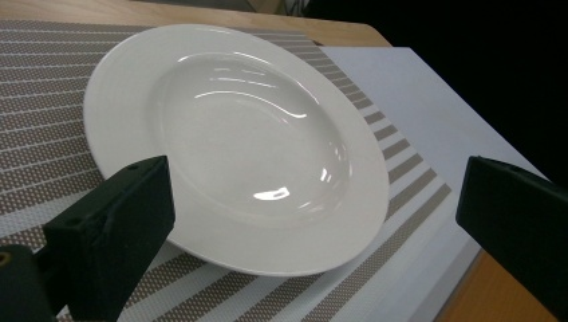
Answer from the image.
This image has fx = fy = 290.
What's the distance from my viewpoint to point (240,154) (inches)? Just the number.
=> 8.6
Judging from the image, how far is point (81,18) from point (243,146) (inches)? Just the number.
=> 7.7
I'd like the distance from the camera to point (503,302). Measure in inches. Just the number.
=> 9.8
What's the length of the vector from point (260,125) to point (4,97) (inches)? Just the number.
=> 6.4
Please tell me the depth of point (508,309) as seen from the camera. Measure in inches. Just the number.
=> 9.7
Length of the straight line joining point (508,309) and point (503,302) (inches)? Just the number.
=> 0.2
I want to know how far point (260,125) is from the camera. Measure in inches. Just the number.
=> 9.6
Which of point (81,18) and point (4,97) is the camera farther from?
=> point (81,18)
